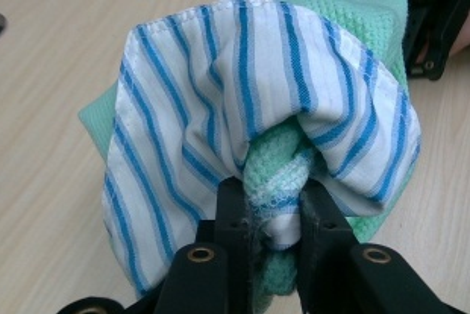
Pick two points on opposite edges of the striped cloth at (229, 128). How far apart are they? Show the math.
True span ≈ 9.2 cm
Edges: (107, 171), (388, 74)
Apparent span = √((388 − 107)² + (171 − 74)²) = 297 px
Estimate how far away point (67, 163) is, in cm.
25.6
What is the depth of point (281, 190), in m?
0.090
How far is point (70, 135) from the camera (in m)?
0.267
